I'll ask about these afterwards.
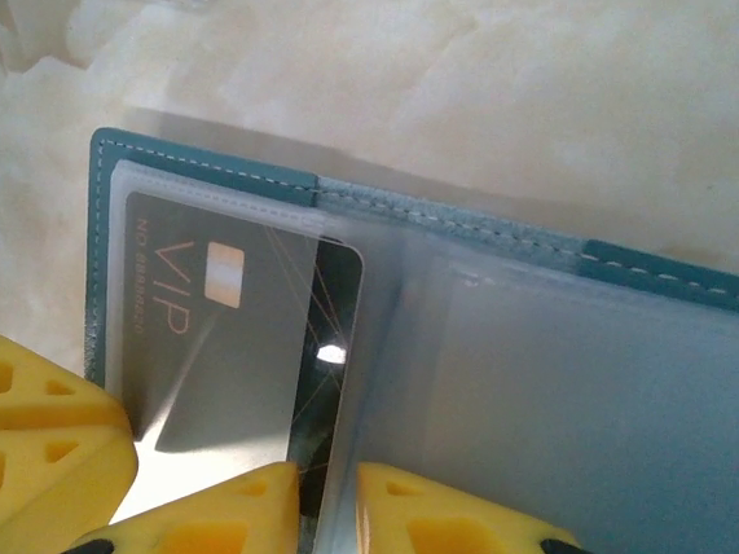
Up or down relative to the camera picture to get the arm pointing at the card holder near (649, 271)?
up

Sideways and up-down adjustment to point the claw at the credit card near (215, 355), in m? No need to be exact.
left: 0.02, then up: 0.02

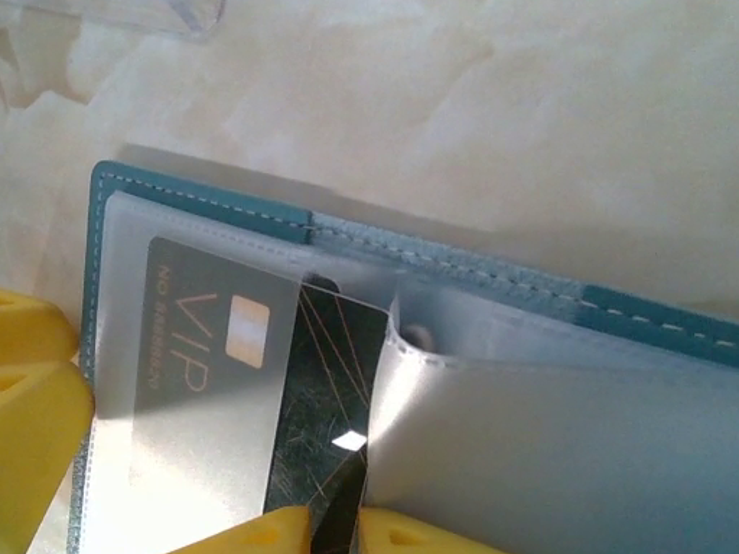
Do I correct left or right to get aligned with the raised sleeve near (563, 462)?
right

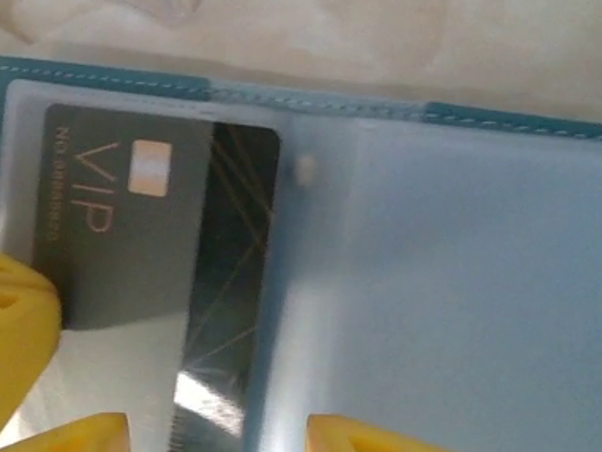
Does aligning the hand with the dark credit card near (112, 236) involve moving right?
no

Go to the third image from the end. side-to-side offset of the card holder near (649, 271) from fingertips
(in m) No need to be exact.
right: 0.04

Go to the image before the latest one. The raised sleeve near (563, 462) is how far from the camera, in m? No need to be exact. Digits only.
0.07

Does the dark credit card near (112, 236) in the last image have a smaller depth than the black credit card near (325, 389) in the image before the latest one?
no

